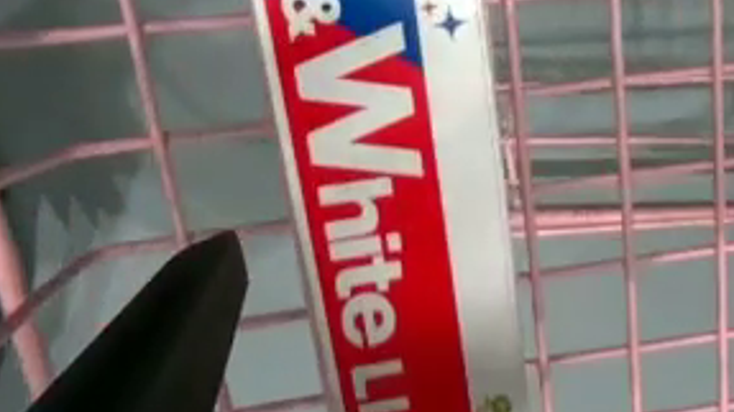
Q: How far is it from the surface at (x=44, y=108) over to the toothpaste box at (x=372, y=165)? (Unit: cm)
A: 72.3
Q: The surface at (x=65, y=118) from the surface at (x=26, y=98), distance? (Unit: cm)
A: 3.4
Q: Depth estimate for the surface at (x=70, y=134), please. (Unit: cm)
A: 79.3
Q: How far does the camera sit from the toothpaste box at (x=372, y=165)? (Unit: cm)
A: 13.7
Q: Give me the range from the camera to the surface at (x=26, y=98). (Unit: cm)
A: 79.6
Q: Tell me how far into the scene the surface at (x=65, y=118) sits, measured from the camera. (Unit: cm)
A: 80.3
